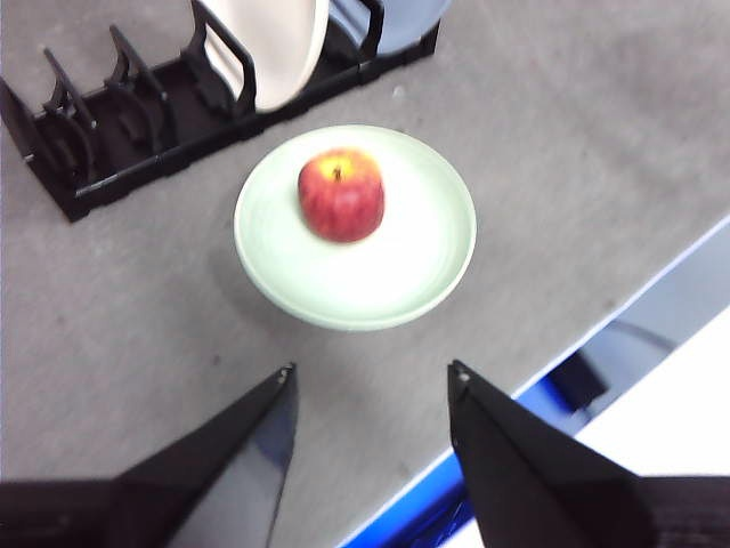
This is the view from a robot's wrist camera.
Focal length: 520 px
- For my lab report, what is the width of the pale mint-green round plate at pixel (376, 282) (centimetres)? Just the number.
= 20.1
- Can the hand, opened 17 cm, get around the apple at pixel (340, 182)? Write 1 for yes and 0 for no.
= 1
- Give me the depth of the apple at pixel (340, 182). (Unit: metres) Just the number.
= 0.398
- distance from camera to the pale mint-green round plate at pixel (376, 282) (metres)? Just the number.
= 0.425
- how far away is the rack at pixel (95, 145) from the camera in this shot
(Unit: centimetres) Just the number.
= 45.5
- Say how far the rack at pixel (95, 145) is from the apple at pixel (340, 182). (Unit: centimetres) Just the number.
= 22.9
